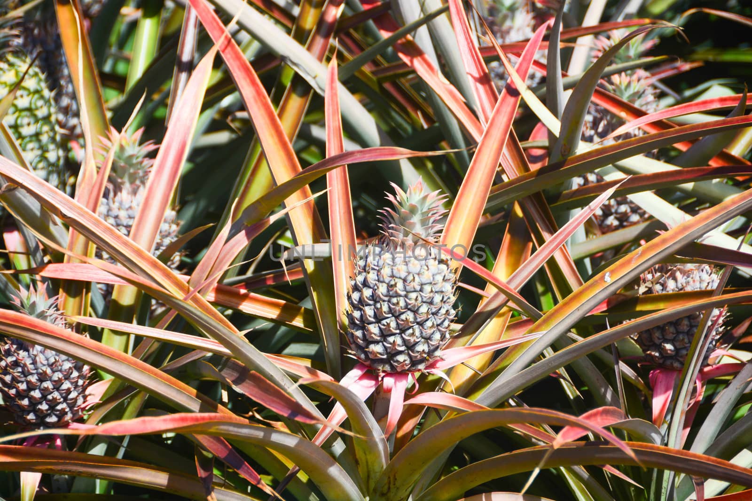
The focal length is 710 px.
From the look of it, the red-tinged leaf at <214, 294> is 58.8 centimetres from the camera.
The unripe pineapple at <611, 122> sits 78.8 centimetres from the camera.
In camera coordinates, the spot at <408, 204> has a depth of 52.7 centimetres.
The 3D distance between the unripe pineapple at <611, 122> and the spot at <408, 204> comes to 36.9 centimetres.
The z-distance from the camera to the spot at <411, 285> is 51.0 centimetres.
From where the picture was taken, the spot at <33, 90> is about 75.7 centimetres away.
Going straight from the spot at <411, 285> to the red-tinged leaf at <214, 294> covers 17.9 centimetres.
